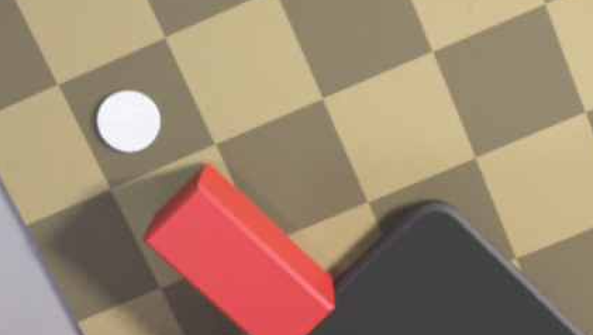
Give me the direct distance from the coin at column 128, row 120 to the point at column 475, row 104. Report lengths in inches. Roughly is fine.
The direct distance between the coin at column 128, row 120 and the point at column 475, row 104 works out to 4 inches.
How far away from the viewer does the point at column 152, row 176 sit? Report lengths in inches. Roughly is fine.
The range from the camera to the point at column 152, row 176 is 12 inches.
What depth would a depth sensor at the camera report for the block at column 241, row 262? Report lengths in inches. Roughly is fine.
The block at column 241, row 262 has a depth from the camera of 11 inches.
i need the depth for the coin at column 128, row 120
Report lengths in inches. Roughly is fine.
Judging by eye, the coin at column 128, row 120 is 12 inches from the camera.
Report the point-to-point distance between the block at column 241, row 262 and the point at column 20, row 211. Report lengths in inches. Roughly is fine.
Measured point to point, the block at column 241, row 262 and the point at column 20, row 211 are 3 inches apart.
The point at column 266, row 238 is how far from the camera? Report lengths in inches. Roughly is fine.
The depth of the point at column 266, row 238 is 11 inches.
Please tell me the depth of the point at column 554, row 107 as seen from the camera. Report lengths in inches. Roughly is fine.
The range from the camera to the point at column 554, row 107 is 12 inches.
